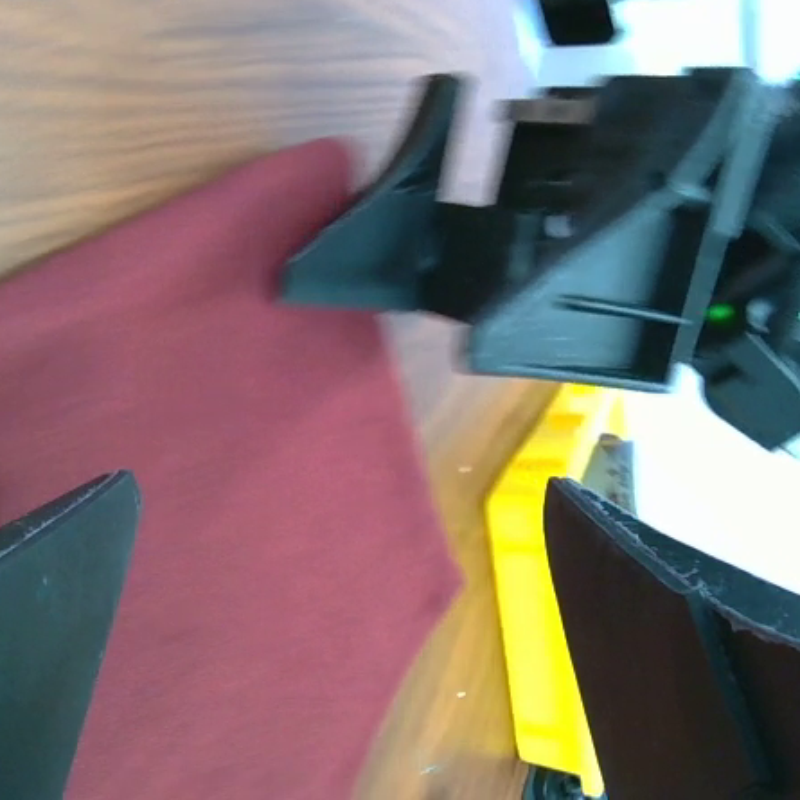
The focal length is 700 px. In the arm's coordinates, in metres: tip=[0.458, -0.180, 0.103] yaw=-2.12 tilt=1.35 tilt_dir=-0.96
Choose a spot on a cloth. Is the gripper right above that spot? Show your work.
Cloth: at (150, 461)
Spot straight below the gripper: (79, 504)
Gap right in the image ≈ 0.022 m
Gap up in the image ≈ 0.014 m
Image right, in the arm's axes = (cos(yaw), sin(yaw)) = (cos(-2.12), sin(-2.12)) = (-0.522, -0.853)
Image up, in the arm's axes = (-sin(yaw), cos(yaw)) = (0.853, -0.522)
Move = gap right · image right + gap up · image up = 0.022 · (-0.522, -0.853) + 0.014 · (0.853, -0.522) = (0.000, -0.026) m
Target = tip + move = (0.458, -0.180) + (0.000, -0.026) = (0.458, -0.206) m
Distance to move = √(0.000² + (-0.026)²) = 0.026 m
Lined up (within 0.02 m)? 0.026 ≥ 0.02, so no
